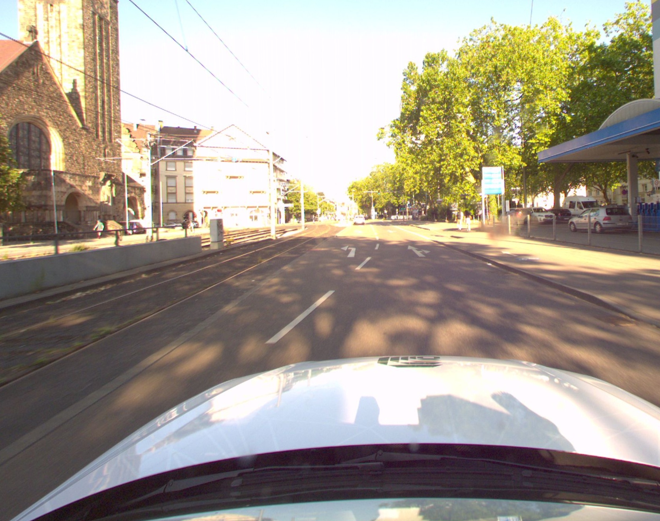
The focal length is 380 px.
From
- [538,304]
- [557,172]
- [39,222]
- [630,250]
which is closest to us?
[538,304]

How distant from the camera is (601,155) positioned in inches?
772

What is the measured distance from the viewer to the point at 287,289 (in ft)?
26.3

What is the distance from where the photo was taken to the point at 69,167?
50.4m

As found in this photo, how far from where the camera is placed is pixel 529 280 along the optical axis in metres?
7.90

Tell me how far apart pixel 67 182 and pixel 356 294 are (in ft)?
155

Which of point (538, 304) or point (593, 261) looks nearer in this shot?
point (538, 304)

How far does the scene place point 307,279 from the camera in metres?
8.97

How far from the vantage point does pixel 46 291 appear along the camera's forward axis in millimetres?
8455

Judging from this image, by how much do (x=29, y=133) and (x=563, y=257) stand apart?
53371 millimetres

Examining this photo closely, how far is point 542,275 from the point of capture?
7.78m

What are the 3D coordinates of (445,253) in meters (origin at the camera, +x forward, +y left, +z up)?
(13.40, -4.25, 0.22)

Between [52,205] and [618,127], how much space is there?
45389 mm

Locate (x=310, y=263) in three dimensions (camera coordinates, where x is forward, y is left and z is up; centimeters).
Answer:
(1166, 46, -6)

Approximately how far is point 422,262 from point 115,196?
57783 mm

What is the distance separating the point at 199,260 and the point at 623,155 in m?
23.4

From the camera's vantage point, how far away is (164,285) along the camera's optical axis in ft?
29.5

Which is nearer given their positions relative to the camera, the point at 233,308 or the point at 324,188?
the point at 233,308

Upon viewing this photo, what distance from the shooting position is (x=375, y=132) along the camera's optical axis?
1588 inches

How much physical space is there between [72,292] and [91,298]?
106cm

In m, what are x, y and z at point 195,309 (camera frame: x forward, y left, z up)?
(6.61, 1.98, -0.71)

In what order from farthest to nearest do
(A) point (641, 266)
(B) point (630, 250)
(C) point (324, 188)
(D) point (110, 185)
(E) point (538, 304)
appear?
(C) point (324, 188) > (D) point (110, 185) > (B) point (630, 250) > (A) point (641, 266) > (E) point (538, 304)
